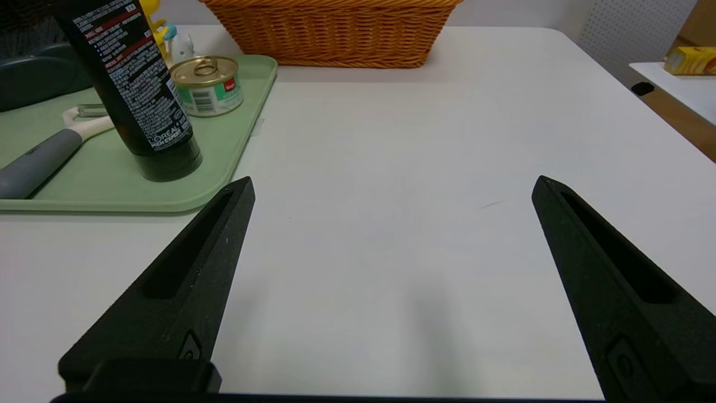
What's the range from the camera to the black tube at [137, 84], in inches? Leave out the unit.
9.1

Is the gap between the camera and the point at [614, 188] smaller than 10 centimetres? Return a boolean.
False

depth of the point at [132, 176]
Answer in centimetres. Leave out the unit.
27.9

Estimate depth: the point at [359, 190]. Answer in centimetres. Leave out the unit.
27.5

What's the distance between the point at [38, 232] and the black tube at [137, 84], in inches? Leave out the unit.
4.6

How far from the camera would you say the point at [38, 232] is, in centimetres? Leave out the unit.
23.6

